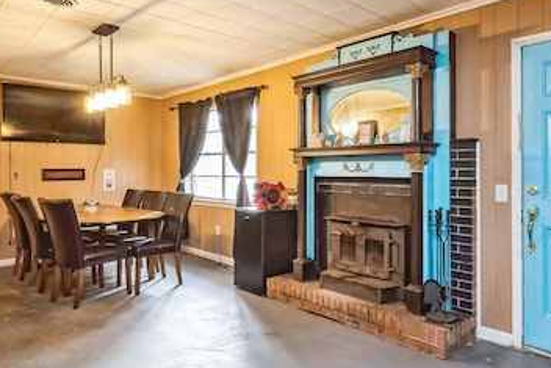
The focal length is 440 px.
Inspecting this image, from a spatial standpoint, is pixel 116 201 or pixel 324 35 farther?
pixel 116 201

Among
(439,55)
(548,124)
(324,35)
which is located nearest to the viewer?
(548,124)

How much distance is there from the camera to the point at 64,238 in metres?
3.99

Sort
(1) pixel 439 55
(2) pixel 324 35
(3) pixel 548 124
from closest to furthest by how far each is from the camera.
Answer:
(3) pixel 548 124 < (1) pixel 439 55 < (2) pixel 324 35

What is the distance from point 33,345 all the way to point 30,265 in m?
2.34

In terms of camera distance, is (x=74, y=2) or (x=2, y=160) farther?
(x=2, y=160)

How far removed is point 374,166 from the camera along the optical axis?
3.61m

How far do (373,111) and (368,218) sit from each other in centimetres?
91

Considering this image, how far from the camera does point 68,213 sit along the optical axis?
386cm

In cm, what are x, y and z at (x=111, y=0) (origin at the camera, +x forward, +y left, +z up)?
(319, 115, 131)

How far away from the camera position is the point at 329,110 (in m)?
4.05

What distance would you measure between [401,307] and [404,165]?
1.08 m

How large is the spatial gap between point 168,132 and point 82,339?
13.6 feet

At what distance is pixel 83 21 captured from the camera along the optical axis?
11.9ft

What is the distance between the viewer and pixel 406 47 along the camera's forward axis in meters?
3.28

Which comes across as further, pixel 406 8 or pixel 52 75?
pixel 52 75

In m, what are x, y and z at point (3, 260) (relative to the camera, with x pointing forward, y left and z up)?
(5.81, 3.34, -0.94)

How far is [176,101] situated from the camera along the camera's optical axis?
22.1ft

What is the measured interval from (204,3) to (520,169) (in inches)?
98.4

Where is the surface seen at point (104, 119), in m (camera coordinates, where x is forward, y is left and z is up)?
(6.48, 2.41, 0.93)

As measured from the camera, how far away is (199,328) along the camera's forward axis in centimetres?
344

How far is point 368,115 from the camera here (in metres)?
3.72

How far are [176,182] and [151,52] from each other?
2.66m
